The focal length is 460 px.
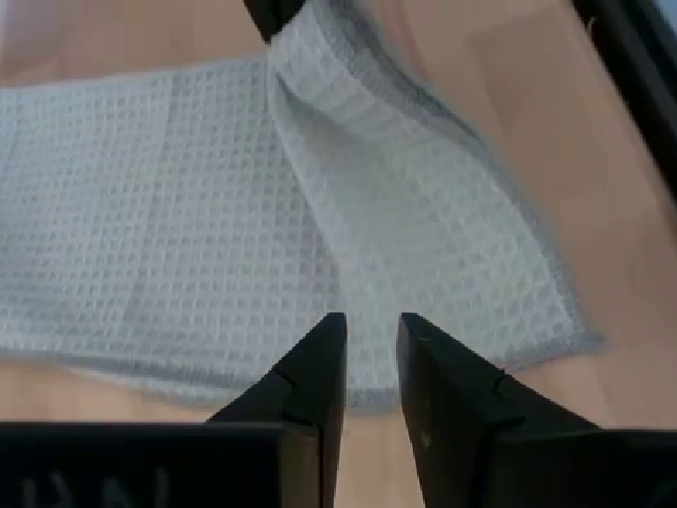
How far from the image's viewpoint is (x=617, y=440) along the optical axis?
37mm

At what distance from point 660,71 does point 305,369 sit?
21.3 cm

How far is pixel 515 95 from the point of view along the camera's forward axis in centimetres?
21.5

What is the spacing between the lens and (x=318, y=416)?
6.0 centimetres

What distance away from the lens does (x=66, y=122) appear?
272mm

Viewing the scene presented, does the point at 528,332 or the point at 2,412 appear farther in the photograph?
the point at 2,412

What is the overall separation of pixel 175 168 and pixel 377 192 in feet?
0.381

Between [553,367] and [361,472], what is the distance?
0.083m

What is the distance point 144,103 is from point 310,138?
11.9cm

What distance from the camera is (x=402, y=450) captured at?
6.85 inches

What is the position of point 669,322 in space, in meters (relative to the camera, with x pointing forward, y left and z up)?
(0.168, -0.121, -0.025)

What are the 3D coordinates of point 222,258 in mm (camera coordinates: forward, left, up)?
(222, 57, -2)

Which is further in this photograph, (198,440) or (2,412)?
(2,412)

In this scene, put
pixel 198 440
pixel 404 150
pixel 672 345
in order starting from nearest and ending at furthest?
pixel 198 440 → pixel 672 345 → pixel 404 150

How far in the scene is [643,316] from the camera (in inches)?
6.71

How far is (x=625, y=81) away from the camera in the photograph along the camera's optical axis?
0.667ft

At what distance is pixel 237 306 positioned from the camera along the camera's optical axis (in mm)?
211

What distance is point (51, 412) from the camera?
21.7 centimetres

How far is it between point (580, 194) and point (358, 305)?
0.340 feet

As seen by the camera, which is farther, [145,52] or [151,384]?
[145,52]

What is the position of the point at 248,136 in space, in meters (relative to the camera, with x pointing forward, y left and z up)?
(0.242, 0.048, 0.062)

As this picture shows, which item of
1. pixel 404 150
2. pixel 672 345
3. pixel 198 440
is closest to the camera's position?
pixel 198 440

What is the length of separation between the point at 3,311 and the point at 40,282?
0.082ft
